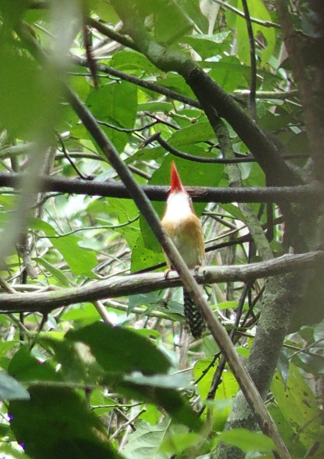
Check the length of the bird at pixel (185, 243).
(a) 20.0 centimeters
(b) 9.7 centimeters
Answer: a
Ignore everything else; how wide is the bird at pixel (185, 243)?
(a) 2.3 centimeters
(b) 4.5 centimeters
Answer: b
